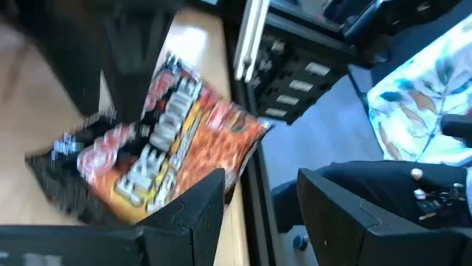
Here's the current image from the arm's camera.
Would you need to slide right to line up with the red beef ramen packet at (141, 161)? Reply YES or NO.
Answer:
NO
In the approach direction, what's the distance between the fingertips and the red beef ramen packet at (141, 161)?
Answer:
4.3 centimeters
